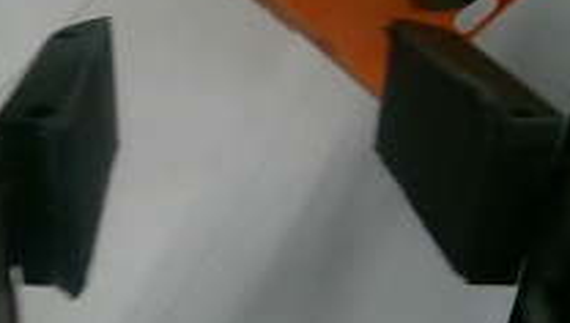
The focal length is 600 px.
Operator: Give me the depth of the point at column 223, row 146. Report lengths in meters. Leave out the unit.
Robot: 0.22
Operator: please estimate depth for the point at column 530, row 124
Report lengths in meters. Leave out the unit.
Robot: 0.08
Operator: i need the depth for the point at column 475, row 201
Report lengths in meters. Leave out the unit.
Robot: 0.09
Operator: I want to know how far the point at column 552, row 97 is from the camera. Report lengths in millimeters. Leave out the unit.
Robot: 296
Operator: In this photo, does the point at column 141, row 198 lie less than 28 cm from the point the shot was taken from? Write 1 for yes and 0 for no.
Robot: 1
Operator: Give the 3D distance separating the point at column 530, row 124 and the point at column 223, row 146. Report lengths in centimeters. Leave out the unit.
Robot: 15
